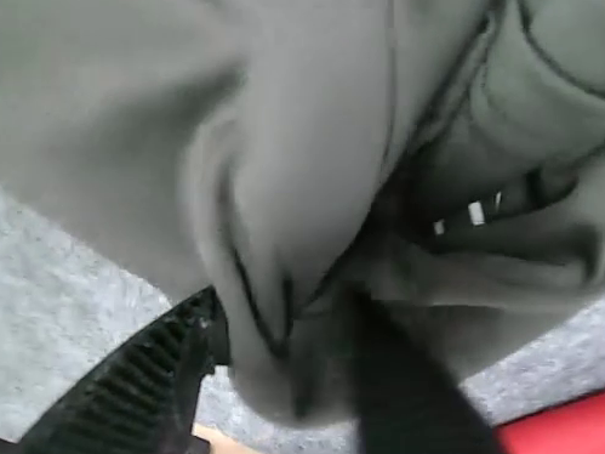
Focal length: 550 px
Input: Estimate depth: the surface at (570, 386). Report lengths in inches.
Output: Roughly 7.2 inches.
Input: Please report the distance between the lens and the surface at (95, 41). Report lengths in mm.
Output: Roughly 112 millimetres.
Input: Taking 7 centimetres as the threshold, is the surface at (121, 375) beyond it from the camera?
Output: Yes.
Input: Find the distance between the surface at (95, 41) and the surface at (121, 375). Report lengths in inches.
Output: Roughly 2.6 inches.
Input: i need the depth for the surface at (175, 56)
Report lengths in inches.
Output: Roughly 4.4 inches.
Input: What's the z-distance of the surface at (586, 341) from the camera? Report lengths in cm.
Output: Roughly 17.2 centimetres.
